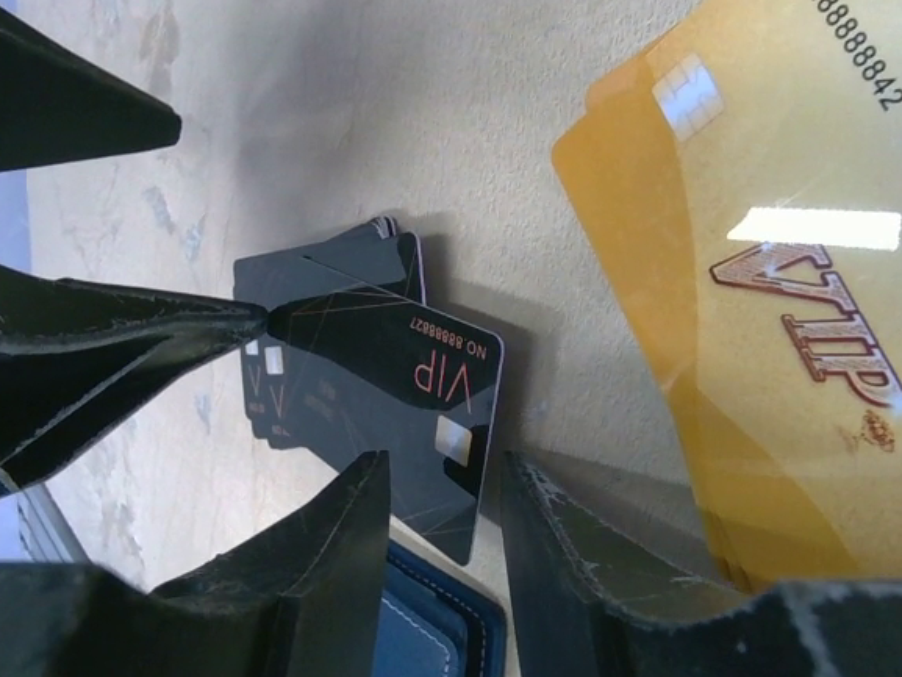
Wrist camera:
Input: Looking at this frame, should the TCP go left to align with the card seen at (851, 269)?
[A] Yes
[B] No
Output: [B] No
